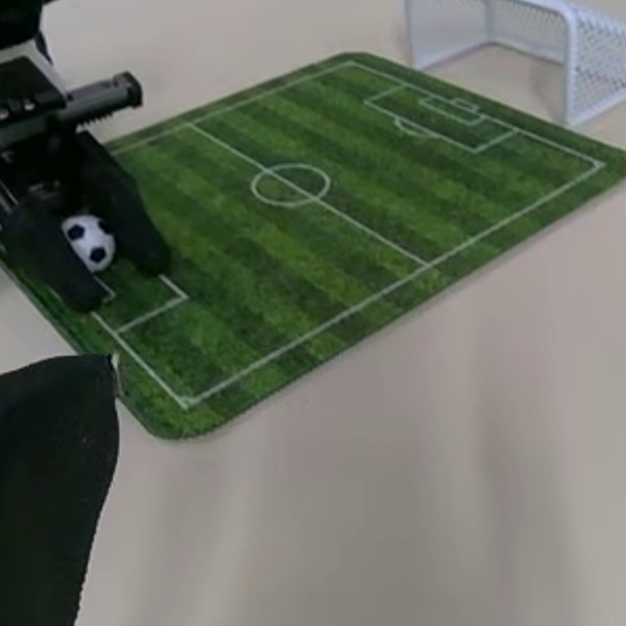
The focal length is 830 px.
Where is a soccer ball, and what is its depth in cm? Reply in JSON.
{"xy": [91, 239], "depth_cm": 31.2}
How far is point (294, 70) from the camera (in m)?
0.457
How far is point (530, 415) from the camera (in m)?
0.244
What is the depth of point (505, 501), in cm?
22.0
